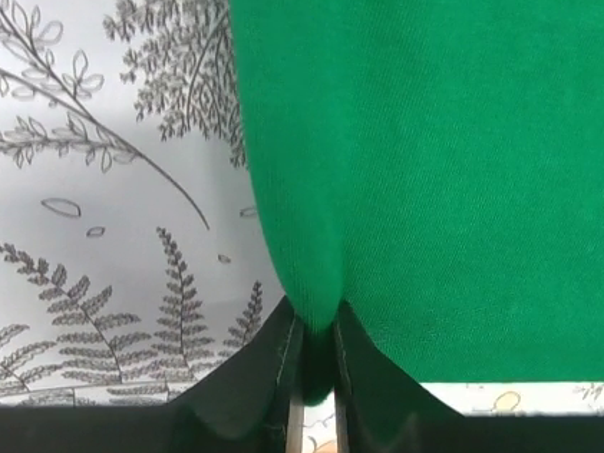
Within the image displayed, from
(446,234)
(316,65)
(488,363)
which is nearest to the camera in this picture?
(316,65)

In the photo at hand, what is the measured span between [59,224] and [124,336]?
35 millimetres

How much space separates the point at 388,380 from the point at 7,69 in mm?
97

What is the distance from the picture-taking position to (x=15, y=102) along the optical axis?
12.0 centimetres

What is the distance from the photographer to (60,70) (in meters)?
0.118

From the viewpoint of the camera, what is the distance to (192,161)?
5.11 inches

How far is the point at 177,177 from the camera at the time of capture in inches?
5.17

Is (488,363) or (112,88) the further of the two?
(488,363)

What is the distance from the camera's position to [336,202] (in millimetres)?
129

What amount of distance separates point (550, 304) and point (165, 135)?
4.27 inches

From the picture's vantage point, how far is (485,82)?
12.1 cm

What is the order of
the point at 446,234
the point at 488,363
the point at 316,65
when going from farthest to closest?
the point at 488,363 → the point at 446,234 → the point at 316,65

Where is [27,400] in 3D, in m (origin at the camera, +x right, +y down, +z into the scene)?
(-0.075, 0.048, 0.154)

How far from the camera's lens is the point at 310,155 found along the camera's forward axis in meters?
0.122

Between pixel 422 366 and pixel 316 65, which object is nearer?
pixel 316 65

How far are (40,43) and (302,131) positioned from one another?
0.056 metres

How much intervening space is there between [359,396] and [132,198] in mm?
76

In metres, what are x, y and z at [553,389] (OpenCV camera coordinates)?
(0.081, 0.052, 0.176)

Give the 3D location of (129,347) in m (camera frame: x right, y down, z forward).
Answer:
(-0.046, 0.032, 0.150)

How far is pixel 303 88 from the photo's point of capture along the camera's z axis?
116mm

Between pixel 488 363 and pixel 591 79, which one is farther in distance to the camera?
pixel 488 363

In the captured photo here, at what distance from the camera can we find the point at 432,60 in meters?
0.118

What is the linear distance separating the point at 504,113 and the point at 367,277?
0.049 meters
